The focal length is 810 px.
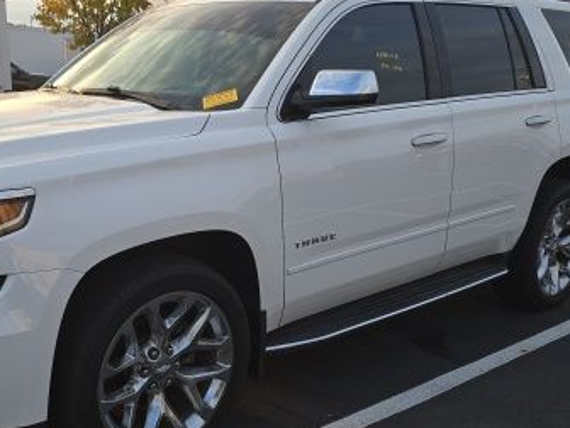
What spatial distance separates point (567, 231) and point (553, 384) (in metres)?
1.60

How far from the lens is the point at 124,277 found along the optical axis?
9.84 feet

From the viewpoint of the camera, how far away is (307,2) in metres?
4.04

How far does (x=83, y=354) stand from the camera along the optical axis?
2849 millimetres

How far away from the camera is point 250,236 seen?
3.40 metres

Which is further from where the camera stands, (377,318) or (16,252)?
(377,318)

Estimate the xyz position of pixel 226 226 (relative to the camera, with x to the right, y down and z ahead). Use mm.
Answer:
(-239, 52, 3287)

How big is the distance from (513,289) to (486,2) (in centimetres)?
186

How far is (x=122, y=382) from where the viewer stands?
124 inches

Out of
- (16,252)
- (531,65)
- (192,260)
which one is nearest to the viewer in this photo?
(16,252)

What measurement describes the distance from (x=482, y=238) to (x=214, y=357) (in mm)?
2123

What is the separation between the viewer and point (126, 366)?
3.08 m

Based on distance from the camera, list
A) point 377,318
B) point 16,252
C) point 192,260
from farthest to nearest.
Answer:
point 377,318, point 192,260, point 16,252

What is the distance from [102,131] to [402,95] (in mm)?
1757

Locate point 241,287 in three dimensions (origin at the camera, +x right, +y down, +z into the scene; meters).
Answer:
(-0.19, 0.33, 3.59)

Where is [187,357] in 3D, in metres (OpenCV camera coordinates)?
(-0.41, 0.60, 3.36)

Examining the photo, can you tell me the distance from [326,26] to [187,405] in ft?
6.13

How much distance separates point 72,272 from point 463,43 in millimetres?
2891

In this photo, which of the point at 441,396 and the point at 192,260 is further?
the point at 441,396

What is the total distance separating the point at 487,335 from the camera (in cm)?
521

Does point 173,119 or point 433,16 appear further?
point 433,16

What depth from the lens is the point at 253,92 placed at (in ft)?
11.7

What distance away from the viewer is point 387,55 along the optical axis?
4250 mm
